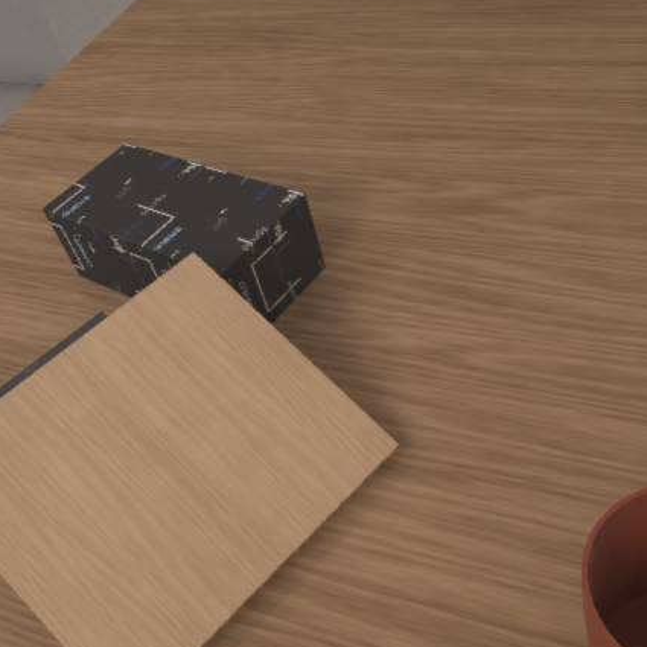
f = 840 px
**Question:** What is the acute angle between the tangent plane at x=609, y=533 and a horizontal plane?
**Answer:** 88 degrees.

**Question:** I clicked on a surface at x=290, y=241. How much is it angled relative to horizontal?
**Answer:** 90 degrees.

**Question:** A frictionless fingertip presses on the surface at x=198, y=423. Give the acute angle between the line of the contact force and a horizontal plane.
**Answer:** 63 degrees.

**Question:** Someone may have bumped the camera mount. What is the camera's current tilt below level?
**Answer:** 43 degrees.

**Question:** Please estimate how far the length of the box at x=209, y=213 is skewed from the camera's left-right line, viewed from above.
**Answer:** 37 degrees.

